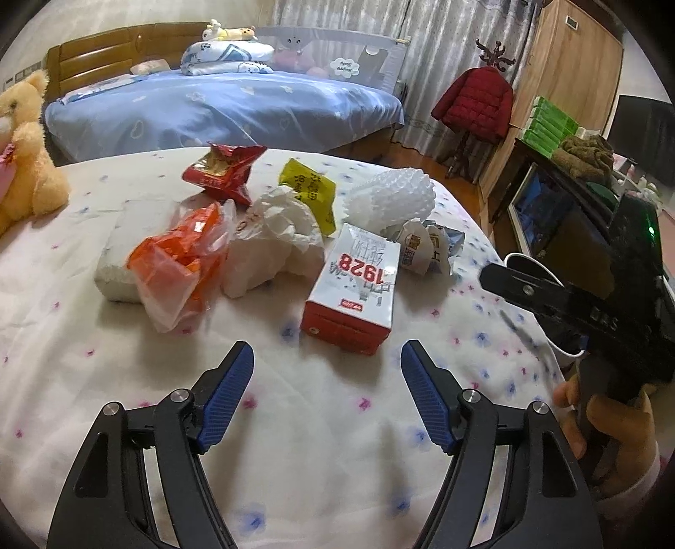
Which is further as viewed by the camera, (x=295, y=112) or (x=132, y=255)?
(x=295, y=112)

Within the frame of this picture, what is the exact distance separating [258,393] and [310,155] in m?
0.323

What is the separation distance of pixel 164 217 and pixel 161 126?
330 mm

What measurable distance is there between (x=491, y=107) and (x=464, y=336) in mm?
2190

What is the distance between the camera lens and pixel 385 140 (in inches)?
62.54

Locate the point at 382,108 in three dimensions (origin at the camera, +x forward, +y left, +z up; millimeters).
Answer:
(1196, -316, 929)

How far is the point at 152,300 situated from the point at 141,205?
0.105 metres

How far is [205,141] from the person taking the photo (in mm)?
403

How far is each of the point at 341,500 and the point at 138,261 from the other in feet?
0.502

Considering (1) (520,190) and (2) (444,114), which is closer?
(1) (520,190)

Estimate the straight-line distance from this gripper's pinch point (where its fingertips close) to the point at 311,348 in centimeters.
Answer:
2.4

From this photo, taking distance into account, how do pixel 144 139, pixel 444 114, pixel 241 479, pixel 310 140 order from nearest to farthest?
pixel 241 479, pixel 144 139, pixel 310 140, pixel 444 114

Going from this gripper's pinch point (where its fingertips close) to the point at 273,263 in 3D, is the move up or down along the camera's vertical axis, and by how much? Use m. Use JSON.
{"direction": "up", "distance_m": 0.043}

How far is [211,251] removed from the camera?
145 millimetres

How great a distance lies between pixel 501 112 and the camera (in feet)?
4.423

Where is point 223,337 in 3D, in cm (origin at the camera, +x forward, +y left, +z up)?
(14.4, 6.0, -3.6)

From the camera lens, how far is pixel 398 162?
186.1cm

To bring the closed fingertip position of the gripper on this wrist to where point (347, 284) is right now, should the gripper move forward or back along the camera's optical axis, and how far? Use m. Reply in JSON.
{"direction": "forward", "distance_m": 0.022}

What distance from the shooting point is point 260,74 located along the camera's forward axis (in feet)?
4.147

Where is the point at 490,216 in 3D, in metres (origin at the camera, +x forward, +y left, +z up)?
(1.221, -0.930, 0.345)

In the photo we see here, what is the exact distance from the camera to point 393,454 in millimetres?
114

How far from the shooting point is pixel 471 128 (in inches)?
63.68

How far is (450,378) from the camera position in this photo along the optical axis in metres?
0.082

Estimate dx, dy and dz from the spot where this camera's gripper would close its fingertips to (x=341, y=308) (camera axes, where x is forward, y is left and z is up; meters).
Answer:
(0.005, -0.009, 0.018)

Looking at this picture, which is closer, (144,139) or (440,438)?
(440,438)

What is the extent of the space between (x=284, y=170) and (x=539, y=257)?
754mm

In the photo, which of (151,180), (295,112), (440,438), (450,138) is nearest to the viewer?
(440,438)
